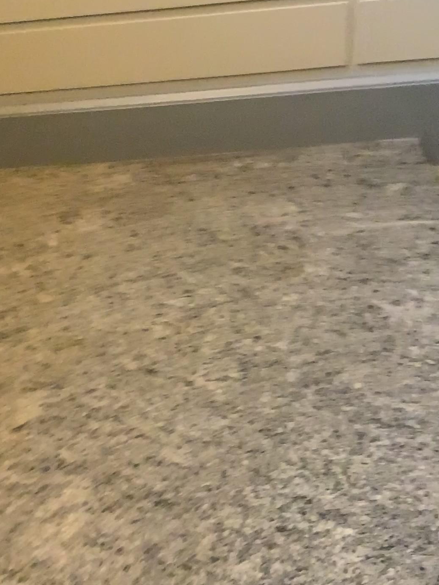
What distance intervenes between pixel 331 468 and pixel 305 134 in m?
1.93

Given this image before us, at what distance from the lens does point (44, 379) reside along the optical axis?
6.76ft

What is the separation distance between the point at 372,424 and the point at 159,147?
1.93 m

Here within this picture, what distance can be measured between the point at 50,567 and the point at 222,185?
1.89 m

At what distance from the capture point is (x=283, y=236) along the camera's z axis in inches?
103

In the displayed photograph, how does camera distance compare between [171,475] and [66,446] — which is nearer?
[171,475]

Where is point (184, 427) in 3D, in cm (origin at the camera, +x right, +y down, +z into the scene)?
(-9, 37, 185)

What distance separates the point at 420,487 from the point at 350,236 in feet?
3.86

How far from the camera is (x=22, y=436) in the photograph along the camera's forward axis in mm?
1871

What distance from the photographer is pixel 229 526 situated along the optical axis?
5.18ft

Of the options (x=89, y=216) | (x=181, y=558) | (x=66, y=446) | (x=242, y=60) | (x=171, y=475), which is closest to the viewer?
(x=181, y=558)

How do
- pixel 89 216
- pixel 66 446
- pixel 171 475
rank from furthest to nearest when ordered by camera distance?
1. pixel 89 216
2. pixel 66 446
3. pixel 171 475

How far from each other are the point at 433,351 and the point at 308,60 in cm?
162

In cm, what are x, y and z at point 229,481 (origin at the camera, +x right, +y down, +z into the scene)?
(2, 47, 168)

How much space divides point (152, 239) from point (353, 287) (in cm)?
83

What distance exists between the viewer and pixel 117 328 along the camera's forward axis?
223 centimetres

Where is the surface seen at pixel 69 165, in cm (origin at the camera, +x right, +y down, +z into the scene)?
(-72, -61, 330)

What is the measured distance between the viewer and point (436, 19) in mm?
2975

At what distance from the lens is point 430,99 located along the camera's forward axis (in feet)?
10.3

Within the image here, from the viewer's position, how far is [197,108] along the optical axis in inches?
125

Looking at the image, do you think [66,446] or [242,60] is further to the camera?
[242,60]

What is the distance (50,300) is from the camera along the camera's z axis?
2399 millimetres
